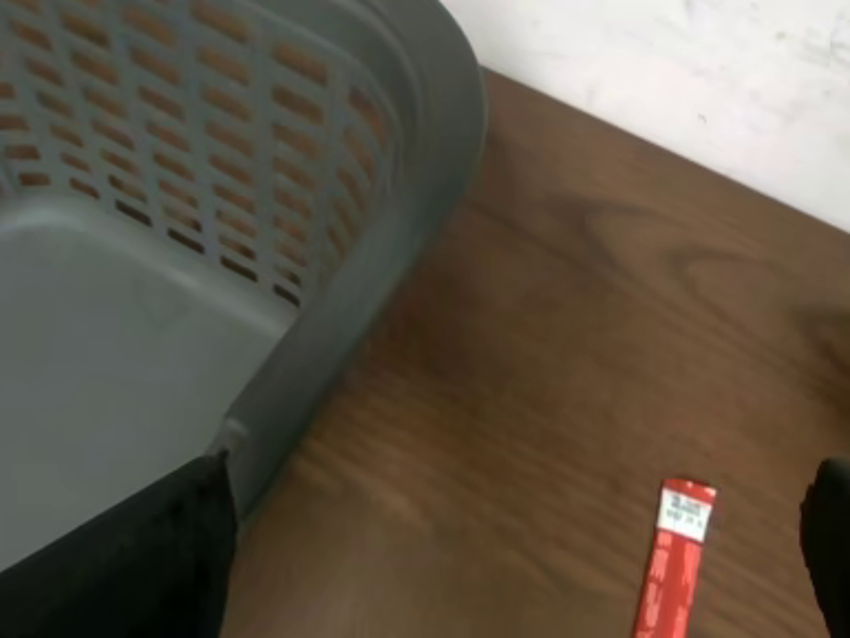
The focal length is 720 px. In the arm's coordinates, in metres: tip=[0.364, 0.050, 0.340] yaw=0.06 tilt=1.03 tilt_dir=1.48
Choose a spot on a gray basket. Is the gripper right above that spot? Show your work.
Gray basket: at (146, 111)
Where the gripper would land: (354, 631)
Offset right in the image ≈ -0.130 m
Offset up in the image ≈ 0.203 m
Image right, in the arm's axes = (cos(yaw), sin(yaw)) = (cos(0.06), sin(0.06)) = (0.998, 0.060)
Image up, in the arm's axes = (-sin(yaw), cos(yaw)) = (-0.060, 0.998)
Move = offset right · image right + offset up · image up = -0.130 · (0.998, 0.060) + 0.203 · (-0.060, 0.998) = (-0.142, 0.195) m
Target = tip + move = (0.364, 0.050) + (-0.142, 0.195) = (0.222, 0.245) m
Distance to move = √((-0.142)² + 0.195²) = 0.241 m
Lined up (within 0.02 m)? 0.241 ≥ 0.02, so no
